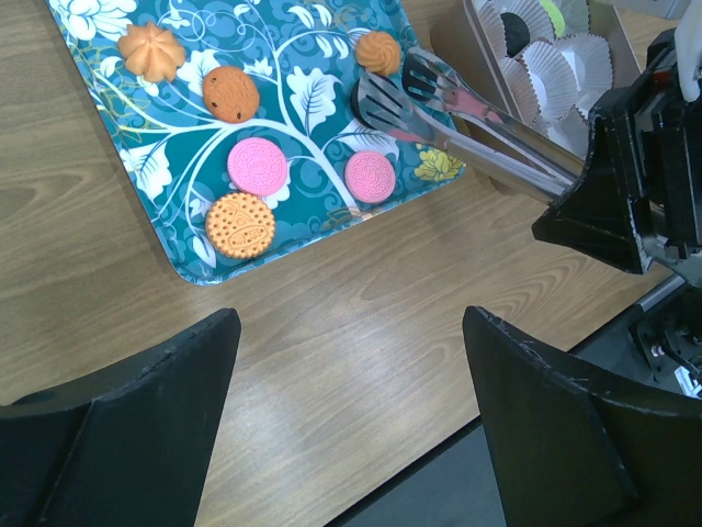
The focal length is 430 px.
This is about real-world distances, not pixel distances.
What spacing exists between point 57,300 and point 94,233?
4.8 centimetres

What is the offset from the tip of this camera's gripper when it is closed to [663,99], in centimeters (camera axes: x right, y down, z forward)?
(13.9, -9.2, 3.9)

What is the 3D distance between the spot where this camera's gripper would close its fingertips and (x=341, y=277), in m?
0.194

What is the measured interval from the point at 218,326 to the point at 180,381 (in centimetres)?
2.9

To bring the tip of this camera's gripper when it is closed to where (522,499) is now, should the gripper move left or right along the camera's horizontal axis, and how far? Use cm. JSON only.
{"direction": "right", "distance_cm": 4.1}

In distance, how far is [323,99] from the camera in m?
0.351

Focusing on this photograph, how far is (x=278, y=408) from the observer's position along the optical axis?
312 millimetres

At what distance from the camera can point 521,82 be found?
409 mm

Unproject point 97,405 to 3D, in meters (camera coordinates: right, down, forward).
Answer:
(-0.042, 0.023, 0.070)

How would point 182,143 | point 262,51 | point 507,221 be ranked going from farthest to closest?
point 507,221, point 262,51, point 182,143

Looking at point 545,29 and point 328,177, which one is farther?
point 545,29

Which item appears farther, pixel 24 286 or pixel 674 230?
pixel 24 286

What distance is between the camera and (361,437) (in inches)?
13.16

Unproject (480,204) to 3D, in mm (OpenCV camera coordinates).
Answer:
(119, -59, 405)

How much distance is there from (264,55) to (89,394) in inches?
12.69

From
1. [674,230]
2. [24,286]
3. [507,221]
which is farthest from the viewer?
[507,221]

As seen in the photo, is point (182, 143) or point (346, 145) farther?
point (346, 145)

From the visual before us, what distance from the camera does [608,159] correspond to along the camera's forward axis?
0.214 meters

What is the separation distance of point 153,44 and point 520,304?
37.3 centimetres

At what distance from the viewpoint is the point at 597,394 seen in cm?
7.3

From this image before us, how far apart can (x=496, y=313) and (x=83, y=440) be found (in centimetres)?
37.5

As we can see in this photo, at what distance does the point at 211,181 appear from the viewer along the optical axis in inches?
12.18

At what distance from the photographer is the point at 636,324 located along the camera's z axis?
1.499 feet

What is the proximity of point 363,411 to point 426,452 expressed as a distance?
0.071 metres

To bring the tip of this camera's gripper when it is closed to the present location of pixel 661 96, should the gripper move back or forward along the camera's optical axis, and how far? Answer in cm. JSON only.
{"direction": "forward", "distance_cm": 4.1}

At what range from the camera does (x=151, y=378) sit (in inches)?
3.43

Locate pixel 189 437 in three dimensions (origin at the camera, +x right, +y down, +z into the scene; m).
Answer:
(-0.041, 0.042, 0.105)
